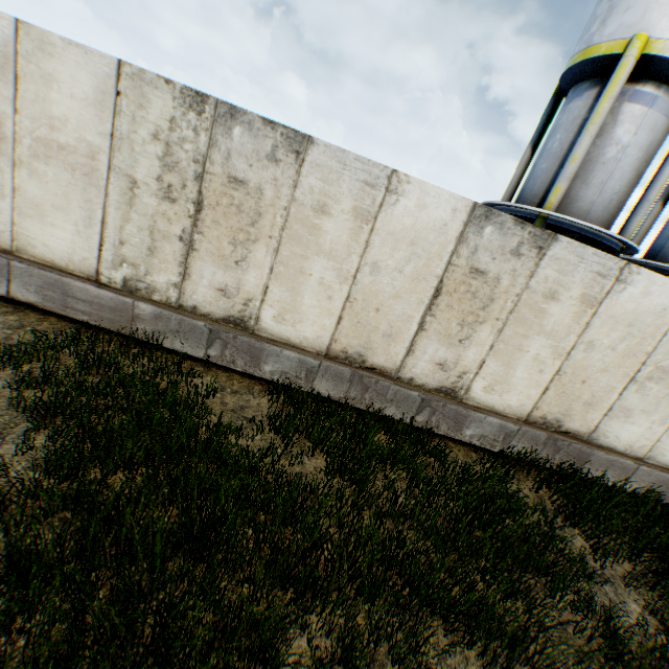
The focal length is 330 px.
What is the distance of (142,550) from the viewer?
8.72 ft

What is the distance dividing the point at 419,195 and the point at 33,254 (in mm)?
5712

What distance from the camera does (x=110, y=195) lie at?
15.4 ft

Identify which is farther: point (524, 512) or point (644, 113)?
point (644, 113)

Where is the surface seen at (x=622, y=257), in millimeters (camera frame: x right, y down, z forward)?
(10816, -2885, 12562)

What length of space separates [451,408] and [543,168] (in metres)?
9.87

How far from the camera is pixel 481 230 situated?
4781 millimetres

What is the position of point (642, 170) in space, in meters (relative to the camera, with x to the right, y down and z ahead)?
(9.44, -5.02, 10.26)

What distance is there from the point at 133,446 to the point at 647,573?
273 inches

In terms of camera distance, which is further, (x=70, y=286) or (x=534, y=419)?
(x=534, y=419)

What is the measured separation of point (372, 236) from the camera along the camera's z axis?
190 inches

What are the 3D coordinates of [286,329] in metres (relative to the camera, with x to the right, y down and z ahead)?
(-0.76, -0.08, 5.34)

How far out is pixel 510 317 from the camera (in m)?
5.21

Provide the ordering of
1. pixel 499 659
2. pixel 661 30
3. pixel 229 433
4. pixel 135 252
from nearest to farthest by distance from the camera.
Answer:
pixel 499 659
pixel 229 433
pixel 135 252
pixel 661 30

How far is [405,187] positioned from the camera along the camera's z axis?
460cm

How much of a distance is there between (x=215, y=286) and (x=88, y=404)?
2.24 meters

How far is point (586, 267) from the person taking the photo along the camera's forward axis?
4938mm

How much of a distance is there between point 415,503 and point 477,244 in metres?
3.63

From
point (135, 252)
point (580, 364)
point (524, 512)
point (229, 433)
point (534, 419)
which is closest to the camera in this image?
point (229, 433)

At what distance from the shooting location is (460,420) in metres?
5.83

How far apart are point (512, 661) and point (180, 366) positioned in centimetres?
510

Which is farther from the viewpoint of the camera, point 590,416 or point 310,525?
point 590,416

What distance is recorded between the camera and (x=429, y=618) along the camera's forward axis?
300 cm
